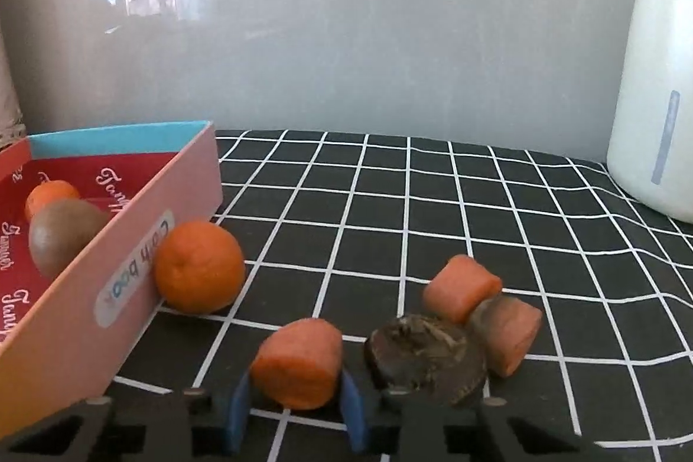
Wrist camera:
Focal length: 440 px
Input: From the camera's view, the space between the orange @ (199, 260) and the dark lumpy fruit @ (435, 357) lies on which side of the dark lumpy fruit @ (435, 357), right or left?
Output: left
Input: Starting a slow downward pan at the top of the picture, which would a viewer see before the other: the dark lumpy fruit @ (435, 357) or the orange @ (199, 260)?
Output: the orange
Input: Horizontally in the camera view, the space between the dark lumpy fruit @ (435, 357) and the orange @ (199, 260) lies on which side of the dark lumpy fruit @ (435, 357), right or left?
Output: left
